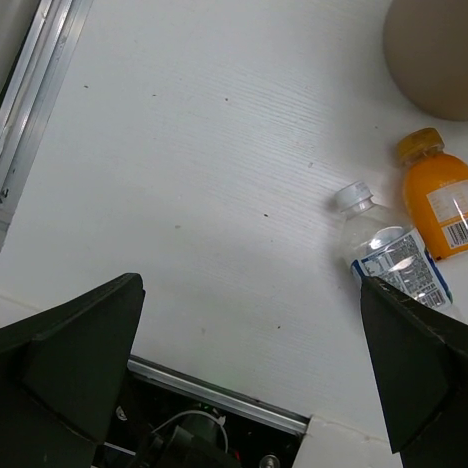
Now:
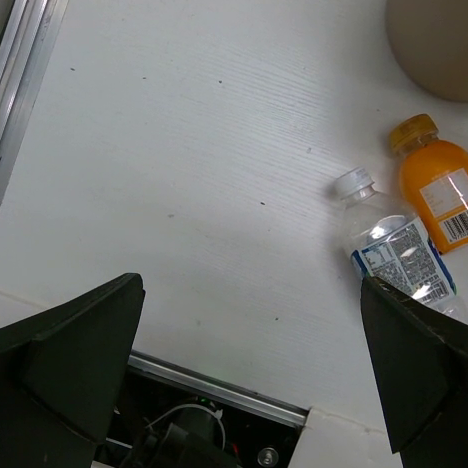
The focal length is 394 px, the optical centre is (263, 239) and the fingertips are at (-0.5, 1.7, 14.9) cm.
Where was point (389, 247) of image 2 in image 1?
[387, 257]
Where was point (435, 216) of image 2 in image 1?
[439, 221]
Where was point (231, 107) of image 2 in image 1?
[236, 123]
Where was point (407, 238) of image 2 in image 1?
[405, 248]
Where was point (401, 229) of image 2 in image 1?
[399, 240]
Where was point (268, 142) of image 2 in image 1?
[271, 157]
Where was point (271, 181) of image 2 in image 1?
[274, 194]
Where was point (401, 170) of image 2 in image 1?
[406, 179]
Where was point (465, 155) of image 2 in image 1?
[467, 168]
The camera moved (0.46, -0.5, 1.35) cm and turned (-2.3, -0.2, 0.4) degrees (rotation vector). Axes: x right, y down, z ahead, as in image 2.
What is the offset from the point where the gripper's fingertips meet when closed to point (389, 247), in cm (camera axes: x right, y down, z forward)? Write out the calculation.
Match in image 1: (387, 257)
Lens distortion: small
Without the rotation = (387, 257) rotated by (2.3, 0.2, -0.4) degrees = (388, 240)
Disparity in y = 240 - 247 = -7 px, too small to triangulate
Depth by eye ≈ 31.0 cm
Right of the camera = (x - centre x) * depth / focal length = (389 - 263) * 31.0 / 394 = 9.9 cm
Down from the camera = (y - centre y) * depth / focal length = (247 - 239) * 31.0 / 394 = 0.6 cm
From the fingertips = (right, down, depth) - fingertips = (9.9, 0.6, 31.0) - (-0.5, 1.7, 14.9) = (10.4, -1.1, 16.1) cm
Between the fingers? no
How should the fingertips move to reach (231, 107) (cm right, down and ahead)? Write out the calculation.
Match in image 1: (236, 123)
Lens distortion: small
Without the rotation = (236, 123) rotated by (2.3, 0.2, -0.4) degrees = (236, 106)
Disparity in x = 236 - 231 = 5 px, too small to triangulate
Depth by eye ≈ 36.4 cm
Right of the camera = (x - centre x) * depth / focal length = (231 - 263) * 36.4 / 394 = -3.0 cm
Down from the camera = (y - centre y) * depth / focal length = (107 - 239) * 36.4 / 394 = -12.2 cm
From the fingertips = (right, down, depth) - fingertips = (-3.0, -12.2, 36.4) - (-0.5, 1.7, 14.9) = (-2.5, -13.9, 21.5) cm
Between the fingers? no
